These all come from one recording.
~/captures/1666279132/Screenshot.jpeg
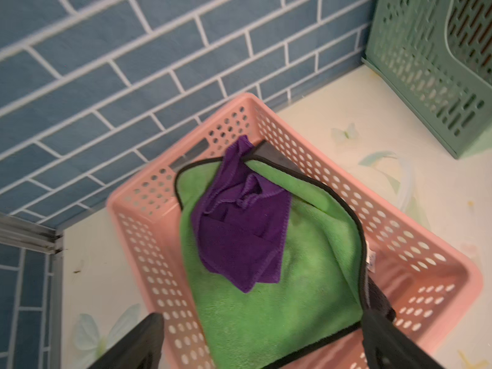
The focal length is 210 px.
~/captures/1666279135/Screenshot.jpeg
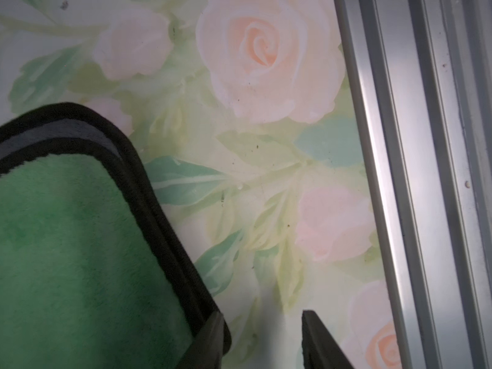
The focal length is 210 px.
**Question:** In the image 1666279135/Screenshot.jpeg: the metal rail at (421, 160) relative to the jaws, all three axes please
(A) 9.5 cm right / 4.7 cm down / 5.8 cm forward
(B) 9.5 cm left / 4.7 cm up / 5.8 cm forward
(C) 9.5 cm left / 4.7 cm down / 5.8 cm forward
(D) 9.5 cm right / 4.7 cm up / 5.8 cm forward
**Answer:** D

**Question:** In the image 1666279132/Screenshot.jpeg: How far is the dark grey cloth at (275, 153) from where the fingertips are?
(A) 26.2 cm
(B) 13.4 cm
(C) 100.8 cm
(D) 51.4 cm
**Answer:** A

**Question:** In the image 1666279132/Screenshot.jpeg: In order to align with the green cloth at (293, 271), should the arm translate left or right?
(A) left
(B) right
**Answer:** B

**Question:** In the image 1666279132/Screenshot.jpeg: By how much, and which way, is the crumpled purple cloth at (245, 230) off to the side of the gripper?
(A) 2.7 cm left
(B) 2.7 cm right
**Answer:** A

